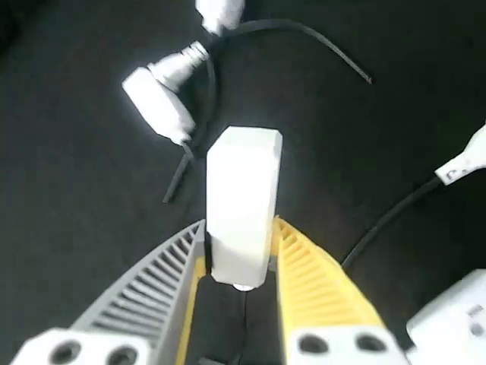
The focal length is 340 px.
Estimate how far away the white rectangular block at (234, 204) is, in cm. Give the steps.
Real size ≈ 2.3 cm
Edges: (206, 202), (274, 209)
Apparent size = √((274 - 206)² + (209 - 202)²) = 68 px
Depth = focal length × real size / apparent size = 340 × 2.3 / 68 = 11.5 cm
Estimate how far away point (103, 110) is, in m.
0.284
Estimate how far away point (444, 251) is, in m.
0.177
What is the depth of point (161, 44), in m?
0.269
